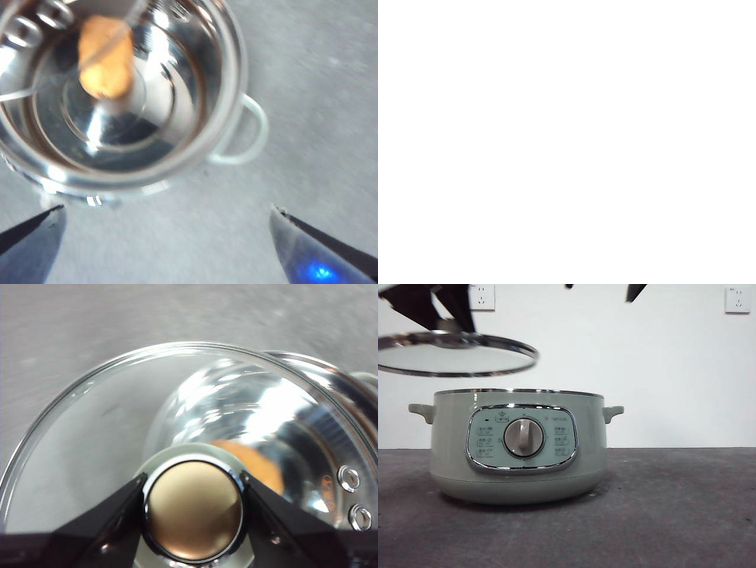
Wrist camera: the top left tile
will need to grip the potato at column 107, row 55, how wide is it
Measure in millimetres. Number only. 52
How long is the potato at column 107, row 55 in reality, in millimetres? Number only. 82
How far does the potato at column 107, row 55 lie from the point of view of this shot, in millimetres? Number only. 275
